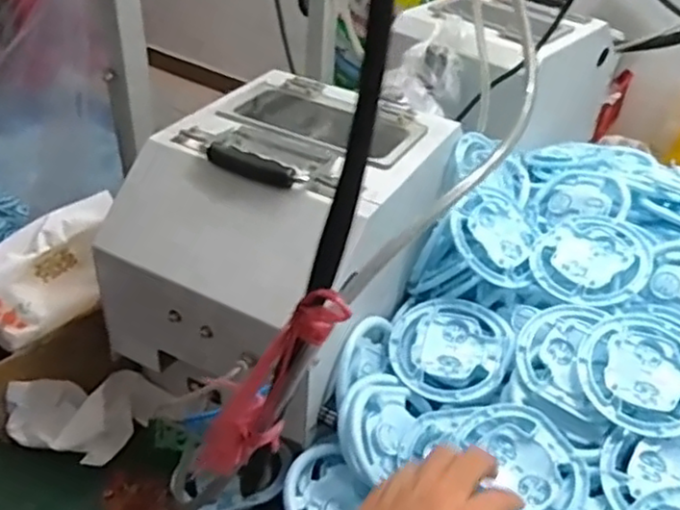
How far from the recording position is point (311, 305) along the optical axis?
13.07 inches

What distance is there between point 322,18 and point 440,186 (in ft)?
1.349

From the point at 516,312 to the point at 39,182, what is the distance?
1319mm

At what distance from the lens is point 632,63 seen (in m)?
2.039

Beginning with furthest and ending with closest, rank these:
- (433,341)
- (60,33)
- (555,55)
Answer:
(555,55)
(60,33)
(433,341)

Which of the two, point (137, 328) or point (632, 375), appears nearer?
point (632, 375)

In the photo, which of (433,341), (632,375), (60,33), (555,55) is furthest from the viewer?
(555,55)

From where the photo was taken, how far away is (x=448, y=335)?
0.608 m

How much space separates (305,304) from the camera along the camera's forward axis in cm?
33.4

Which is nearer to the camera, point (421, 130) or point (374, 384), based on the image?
point (374, 384)

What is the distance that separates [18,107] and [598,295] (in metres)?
0.630

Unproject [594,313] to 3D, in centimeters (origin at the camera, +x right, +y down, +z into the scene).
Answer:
(22.2, 5.1, 58.3)

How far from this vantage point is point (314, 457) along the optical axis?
0.560 metres

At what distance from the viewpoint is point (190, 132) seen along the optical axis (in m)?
0.594

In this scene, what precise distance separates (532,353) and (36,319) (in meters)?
0.429

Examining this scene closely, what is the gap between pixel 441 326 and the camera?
614mm

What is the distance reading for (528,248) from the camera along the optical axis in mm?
648

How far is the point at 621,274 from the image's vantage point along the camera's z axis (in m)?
0.612

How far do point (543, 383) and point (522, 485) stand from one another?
87mm

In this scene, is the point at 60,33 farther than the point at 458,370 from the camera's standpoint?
Yes

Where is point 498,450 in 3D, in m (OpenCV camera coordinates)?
(0.124, 0.153, 0.527)

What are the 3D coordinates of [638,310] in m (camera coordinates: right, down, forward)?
(0.268, 0.050, 0.603)

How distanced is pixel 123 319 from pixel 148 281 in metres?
0.052
